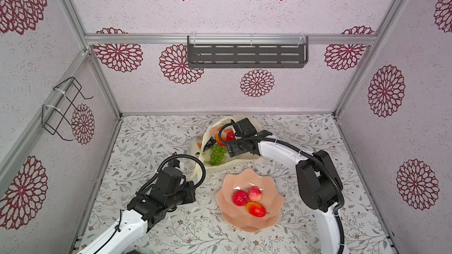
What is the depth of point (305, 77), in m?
1.124
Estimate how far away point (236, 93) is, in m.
1.185
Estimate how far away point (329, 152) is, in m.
1.088
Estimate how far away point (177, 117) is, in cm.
122.5
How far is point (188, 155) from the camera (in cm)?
63.3
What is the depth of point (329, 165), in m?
0.590
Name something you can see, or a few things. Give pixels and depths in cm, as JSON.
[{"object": "red yellow peach", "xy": [255, 194], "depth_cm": 88.5}]
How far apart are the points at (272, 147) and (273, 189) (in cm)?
29.3
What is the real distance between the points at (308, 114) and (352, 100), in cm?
21.6
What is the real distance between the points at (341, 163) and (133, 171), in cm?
92.7
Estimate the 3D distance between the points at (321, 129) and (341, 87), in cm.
23.1
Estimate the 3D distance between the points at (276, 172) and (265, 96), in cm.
41.1
